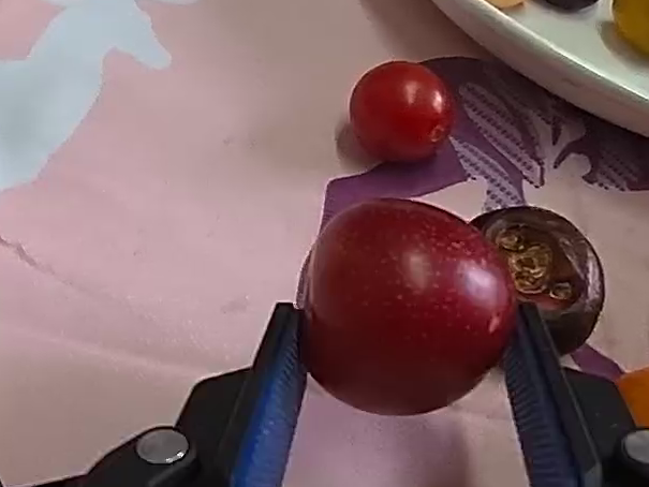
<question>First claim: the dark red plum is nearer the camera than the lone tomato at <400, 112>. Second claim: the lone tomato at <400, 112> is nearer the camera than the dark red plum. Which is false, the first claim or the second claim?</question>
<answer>the second claim</answer>
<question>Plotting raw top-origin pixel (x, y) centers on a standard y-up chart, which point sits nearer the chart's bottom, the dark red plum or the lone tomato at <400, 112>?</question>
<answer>the lone tomato</answer>
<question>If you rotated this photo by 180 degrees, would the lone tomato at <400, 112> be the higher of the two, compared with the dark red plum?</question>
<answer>no</answer>
